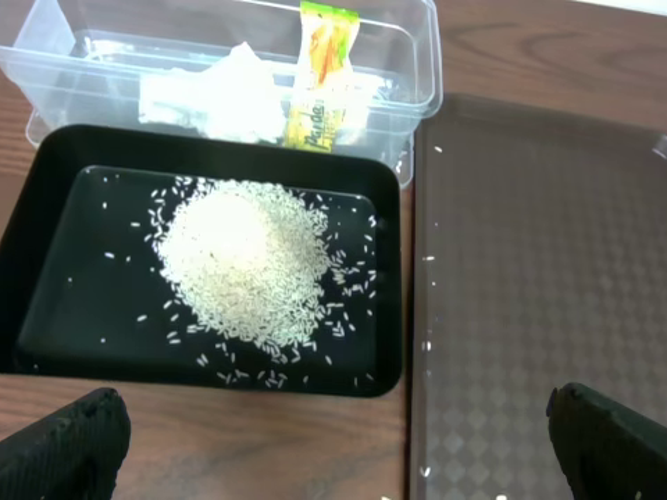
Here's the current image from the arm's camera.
### Is the tool tip left of the black tray at pixel (64, 297)?
no

### In this picture, how far from the camera is the black tray at pixel (64, 297)?
32.3 cm

